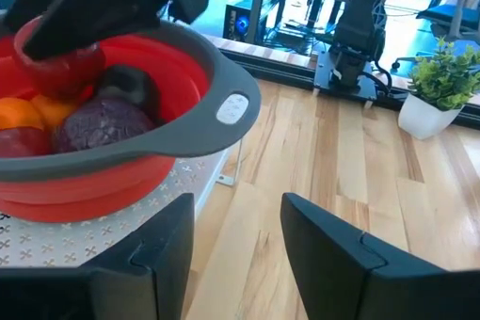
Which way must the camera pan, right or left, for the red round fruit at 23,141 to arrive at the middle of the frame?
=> left
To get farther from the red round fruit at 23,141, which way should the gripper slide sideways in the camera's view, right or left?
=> right
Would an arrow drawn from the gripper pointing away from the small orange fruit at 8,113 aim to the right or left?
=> right
